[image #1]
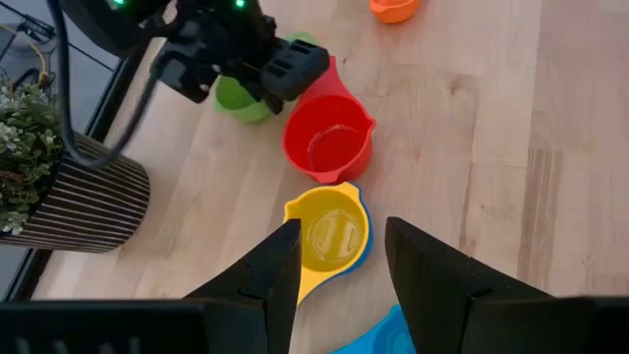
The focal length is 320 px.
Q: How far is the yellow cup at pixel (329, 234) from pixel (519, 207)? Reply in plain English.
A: Roughly 17.0 cm in a straight line.
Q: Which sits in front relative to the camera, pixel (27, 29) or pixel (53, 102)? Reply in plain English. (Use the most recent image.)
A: Should be pixel (53, 102).
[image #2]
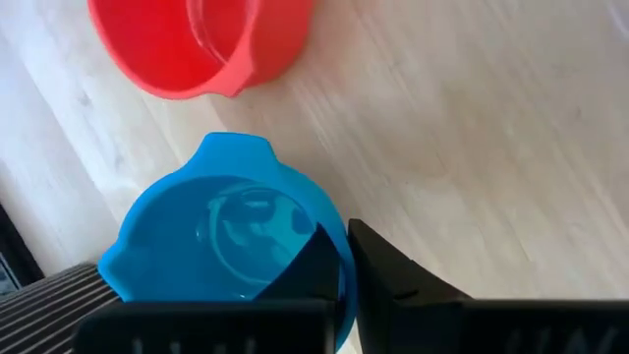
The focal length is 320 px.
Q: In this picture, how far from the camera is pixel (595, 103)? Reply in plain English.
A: I'd say 11.0 cm.
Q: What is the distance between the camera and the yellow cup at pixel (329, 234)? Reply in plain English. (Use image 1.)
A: It's roughly 31.0 cm from the lens.
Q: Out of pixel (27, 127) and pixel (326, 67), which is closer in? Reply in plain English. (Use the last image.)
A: That would be pixel (326, 67).
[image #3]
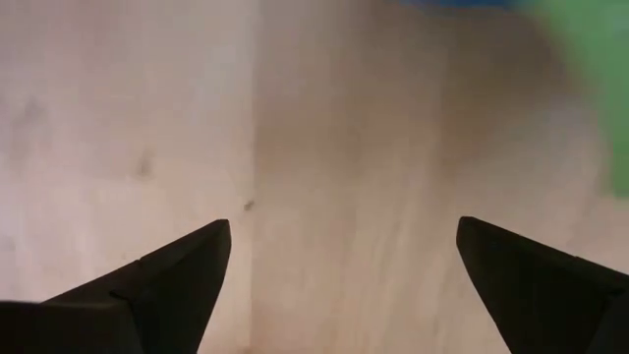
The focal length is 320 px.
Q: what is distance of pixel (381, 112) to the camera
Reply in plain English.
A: Close to 12.3 cm.
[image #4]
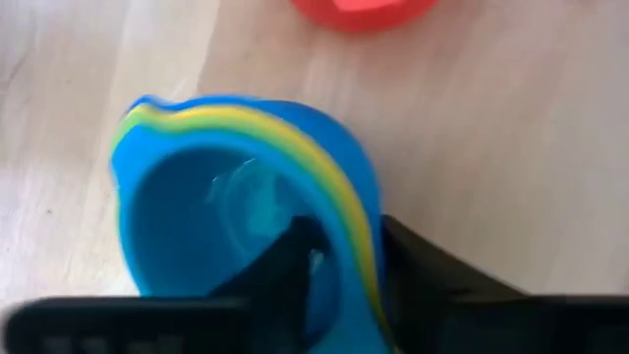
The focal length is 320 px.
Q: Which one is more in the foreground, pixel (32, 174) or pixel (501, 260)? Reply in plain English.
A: Going with pixel (501, 260).
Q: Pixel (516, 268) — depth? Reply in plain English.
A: Somewhere near 11.0 cm.
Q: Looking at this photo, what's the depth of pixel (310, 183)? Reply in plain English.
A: The depth is 8.2 cm.
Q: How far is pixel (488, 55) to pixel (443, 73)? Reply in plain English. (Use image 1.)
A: Around 4.8 cm, point to point.
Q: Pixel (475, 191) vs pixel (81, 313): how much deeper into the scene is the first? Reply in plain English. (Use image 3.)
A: 8.3 cm farther.
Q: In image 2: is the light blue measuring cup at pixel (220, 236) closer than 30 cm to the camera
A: Yep
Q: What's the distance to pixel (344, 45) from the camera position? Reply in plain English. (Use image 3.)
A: 11.6 cm from the camera.
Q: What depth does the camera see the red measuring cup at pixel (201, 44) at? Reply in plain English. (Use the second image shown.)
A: I'd estimate 15.6 cm.
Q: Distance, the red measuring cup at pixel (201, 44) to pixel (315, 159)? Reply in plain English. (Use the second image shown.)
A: Just about 8.0 cm.
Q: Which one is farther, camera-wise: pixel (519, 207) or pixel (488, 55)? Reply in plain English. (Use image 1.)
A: Pixel (488, 55) sits farther back.
